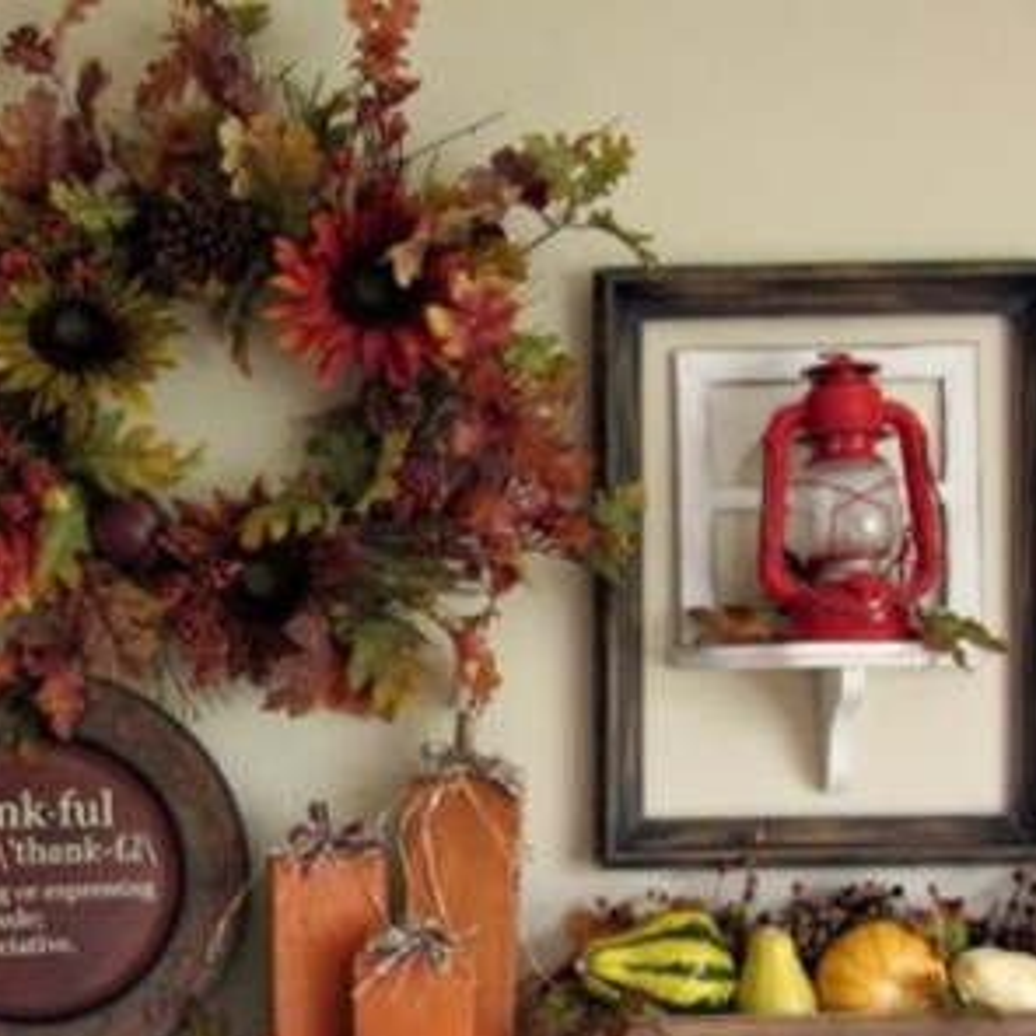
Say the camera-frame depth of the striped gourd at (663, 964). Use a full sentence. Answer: The estimated depth of the striped gourd at (663, 964) from the camera is 7 feet.
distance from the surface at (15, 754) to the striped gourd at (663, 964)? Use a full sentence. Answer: The actual distance between the surface at (15, 754) and the striped gourd at (663, 964) is close to 2 feet.
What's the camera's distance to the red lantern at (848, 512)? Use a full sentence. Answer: The camera sees the red lantern at (848, 512) at a depth of 6 feet.
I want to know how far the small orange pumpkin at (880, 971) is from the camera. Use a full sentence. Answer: The scene depth at the small orange pumpkin at (880, 971) is 7 feet.
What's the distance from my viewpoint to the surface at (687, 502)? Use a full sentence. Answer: The depth of the surface at (687, 502) is 7 feet.
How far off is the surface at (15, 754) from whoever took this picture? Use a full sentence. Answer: The camera is separated from the surface at (15, 754) by 7 feet.
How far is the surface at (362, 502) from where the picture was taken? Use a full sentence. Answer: The picture puts the surface at (362, 502) at a depth of 7 feet.
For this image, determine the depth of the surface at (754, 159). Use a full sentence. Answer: The surface at (754, 159) appears at a camera distance of 7 feet.
